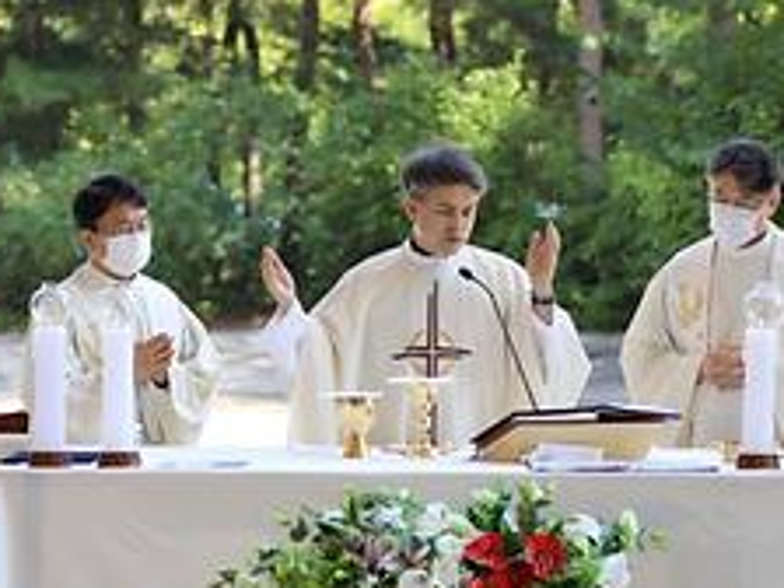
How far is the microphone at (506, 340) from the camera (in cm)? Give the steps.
Edges: (466, 266), (539, 406)
True size parallel to the image plane ≈ 34.5 cm
Size in pixels = √((539 - 466)² + (406 - 266)²) = 158 px
Focal length ≈ 4870 px
Depth = focal length × true size / size in pixels = 4870 × 34.5 / 158 = 1063.4 cm
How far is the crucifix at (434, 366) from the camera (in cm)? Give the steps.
Edges: (435, 280), (437, 450)
True size parallel to the image plane ≈ 35.2 cm
Size in pixels = √((437 - 435)² + (450 - 280)²) = 170 px
Depth = focal length × true size / size in pixels = 4870 × 35.2 / 170 = 1008.4 cm
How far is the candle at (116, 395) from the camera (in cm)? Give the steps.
Edges: (119, 323), (118, 451)
True size parallel to the image plane ≈ 24.5 cm
Size in pixels = √((119 - 118)² + (451 - 323)²) = 128 px
Depth = focal length × true size / size in pixels = 4870 × 24.5 / 128 = 932.1 cm
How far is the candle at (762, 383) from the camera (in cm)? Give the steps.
Edges: (760, 326), (758, 455)
True size parallel to the image plane ≈ 24.7 cm
Size in pixels = √((760 - 758)² + (455 - 326)²) = 129 px
Depth = focal length × true size / size in pixels = 4870 × 24.7 / 129 = 932.5 cm
